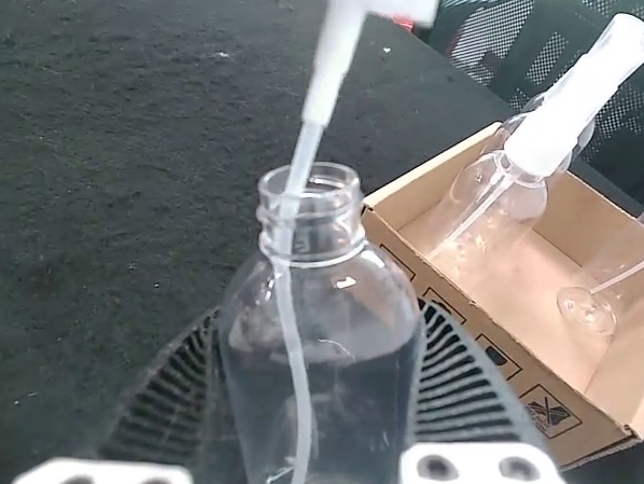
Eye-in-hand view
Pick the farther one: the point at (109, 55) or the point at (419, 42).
The point at (419, 42).
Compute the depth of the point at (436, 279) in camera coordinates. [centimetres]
23.3 centimetres.
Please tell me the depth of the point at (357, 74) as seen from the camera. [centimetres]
43.3 centimetres.
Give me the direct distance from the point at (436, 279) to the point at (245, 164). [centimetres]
15.1 centimetres.
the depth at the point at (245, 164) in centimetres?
31.8 centimetres.
